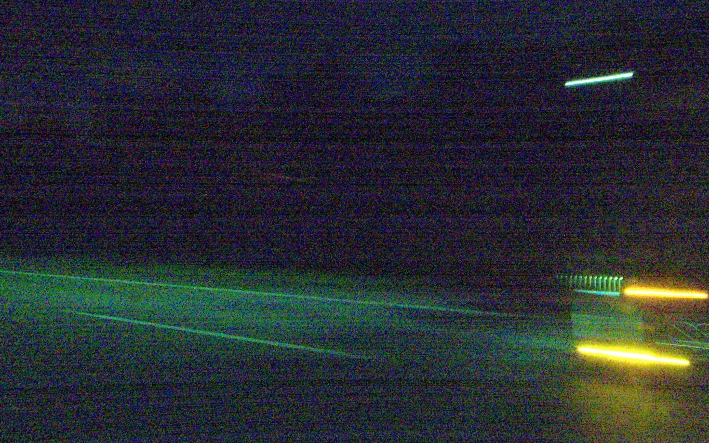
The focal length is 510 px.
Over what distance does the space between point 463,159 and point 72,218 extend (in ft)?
85.6

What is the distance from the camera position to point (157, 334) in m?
7.61

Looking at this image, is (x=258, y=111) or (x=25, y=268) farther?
(x=258, y=111)

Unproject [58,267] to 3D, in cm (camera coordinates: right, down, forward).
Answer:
(-1208, 180, 2182)

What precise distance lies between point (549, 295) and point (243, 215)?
1659 cm

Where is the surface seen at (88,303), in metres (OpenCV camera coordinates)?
(-5.46, 1.62, 10.92)

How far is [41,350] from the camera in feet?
22.1

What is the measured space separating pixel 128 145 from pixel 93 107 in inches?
290

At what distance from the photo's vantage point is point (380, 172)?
817 inches

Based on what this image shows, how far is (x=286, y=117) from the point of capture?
27.2m

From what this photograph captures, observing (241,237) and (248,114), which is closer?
(241,237)

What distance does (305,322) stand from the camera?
332 inches

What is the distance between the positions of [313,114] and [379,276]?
1316 centimetres

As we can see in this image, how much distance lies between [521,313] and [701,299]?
183 inches

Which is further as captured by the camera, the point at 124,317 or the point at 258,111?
the point at 258,111

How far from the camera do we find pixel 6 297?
11999 mm

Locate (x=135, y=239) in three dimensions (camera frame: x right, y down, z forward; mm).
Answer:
(-9722, 780, 23548)

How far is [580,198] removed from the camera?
15889mm

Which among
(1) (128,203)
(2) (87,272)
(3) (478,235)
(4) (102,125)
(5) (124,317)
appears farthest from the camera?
(4) (102,125)

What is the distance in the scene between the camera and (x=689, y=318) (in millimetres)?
4710

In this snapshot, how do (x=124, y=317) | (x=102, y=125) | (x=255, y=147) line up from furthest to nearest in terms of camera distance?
(x=102, y=125) → (x=255, y=147) → (x=124, y=317)

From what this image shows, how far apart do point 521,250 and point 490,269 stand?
101 cm

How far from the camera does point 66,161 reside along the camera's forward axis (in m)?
39.0
